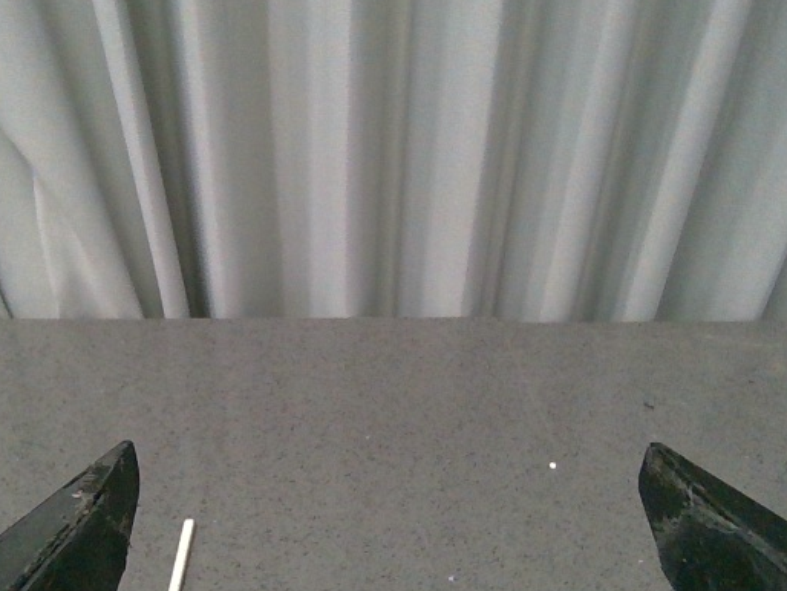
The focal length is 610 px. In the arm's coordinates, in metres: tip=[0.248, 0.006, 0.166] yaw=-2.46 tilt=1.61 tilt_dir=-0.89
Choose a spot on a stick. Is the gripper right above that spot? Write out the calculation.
Stick: pixel (189, 524)
Spot straight below the gripper: below the image
Gap right in the image: about -0.117 m
Gap up in the image: about 0.244 m
Image right, in the arm's axes = (cos(yaw), sin(yaw)) = (cos(-2.46), sin(-2.46)) = (-0.777, -0.630)
Image up, in the arm's axes = (-sin(yaw), cos(yaw)) = (0.630, -0.777)
Move = gap right * image right + gap up * image up = -0.117 * (-0.777, -0.630) + 0.244 * (0.630, -0.777) = (0.245, -0.116) m
New position = tip + move = (0.248, 0.006) + (0.245, -0.116) = (0.493, -0.110) m
Length of the move = sqrt(0.245^2 + (-0.116)^2) = 0.271 m
Lined up (within 0.02 m)? 0.271 >= 0.02, so no
